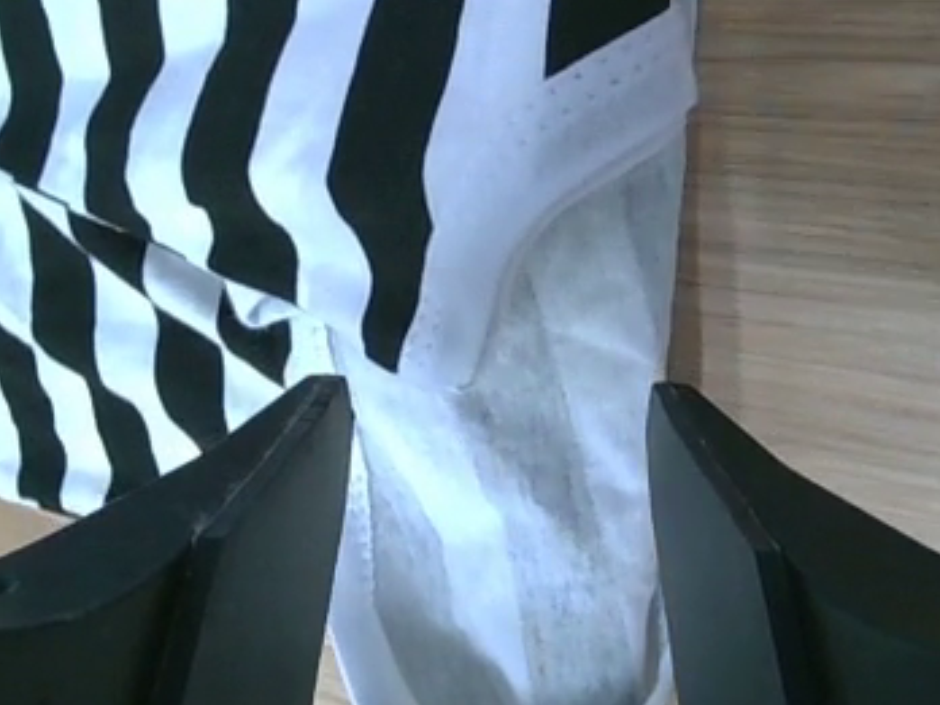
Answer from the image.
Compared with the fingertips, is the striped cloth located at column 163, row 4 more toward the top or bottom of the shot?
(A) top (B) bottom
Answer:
(A)
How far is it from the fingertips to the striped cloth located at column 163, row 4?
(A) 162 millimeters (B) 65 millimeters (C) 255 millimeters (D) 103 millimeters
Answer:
(D)
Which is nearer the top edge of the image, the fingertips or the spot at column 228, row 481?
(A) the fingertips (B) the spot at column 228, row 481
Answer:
(A)
